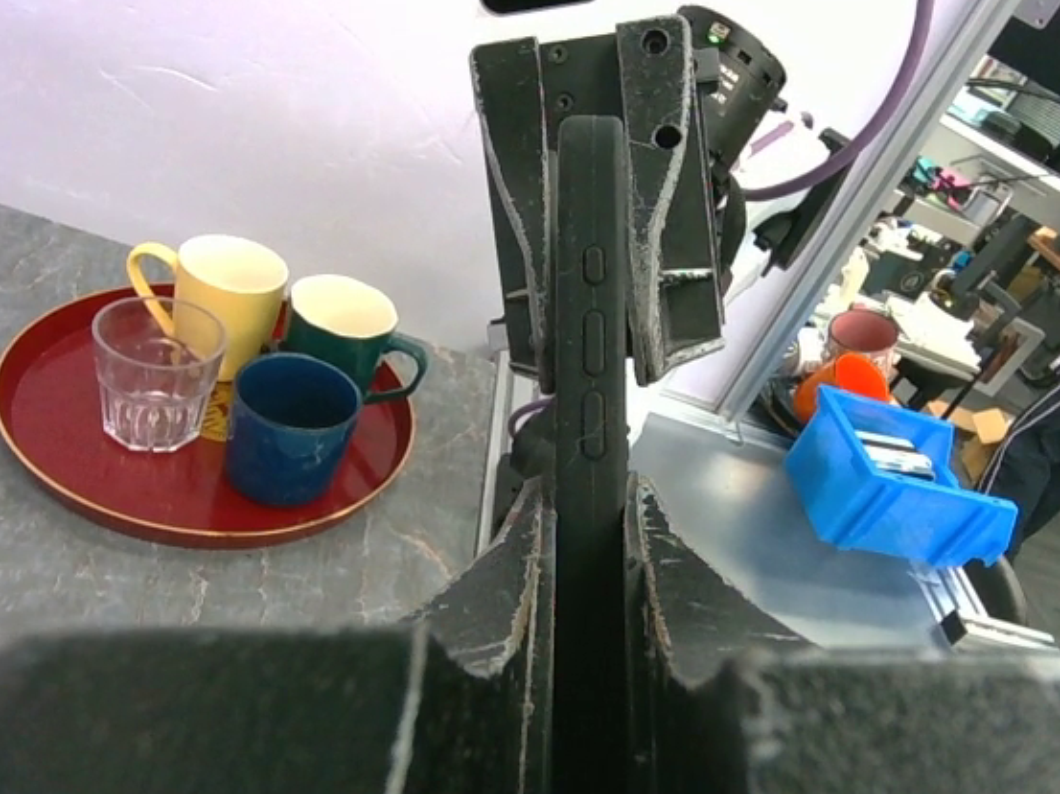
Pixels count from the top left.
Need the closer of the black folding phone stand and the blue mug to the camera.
The black folding phone stand

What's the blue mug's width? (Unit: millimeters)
83 mm

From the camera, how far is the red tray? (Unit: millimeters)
533 mm

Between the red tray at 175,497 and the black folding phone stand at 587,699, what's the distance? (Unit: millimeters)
520 mm

